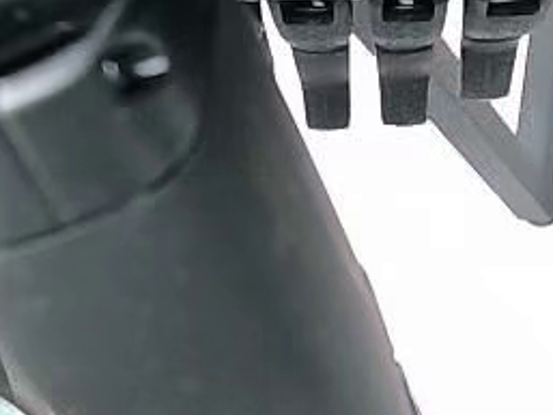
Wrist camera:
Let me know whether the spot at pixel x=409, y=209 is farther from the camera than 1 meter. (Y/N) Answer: N.
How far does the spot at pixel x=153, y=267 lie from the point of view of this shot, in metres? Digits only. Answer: 0.057
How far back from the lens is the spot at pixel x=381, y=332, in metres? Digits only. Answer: 0.075
